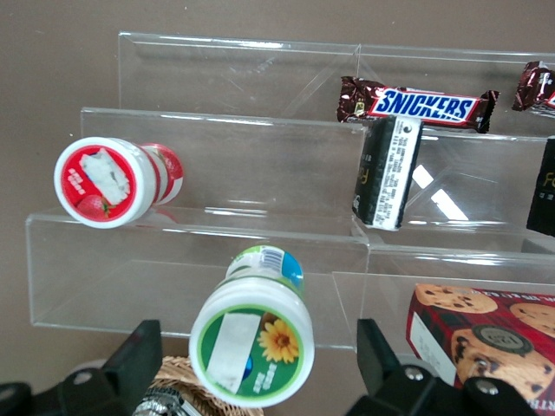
Gripper-to-green gum alignment offset, please. Measure in millimetres. Answer in JSON. Positive means right and down. Answer: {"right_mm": -2, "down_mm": 4}
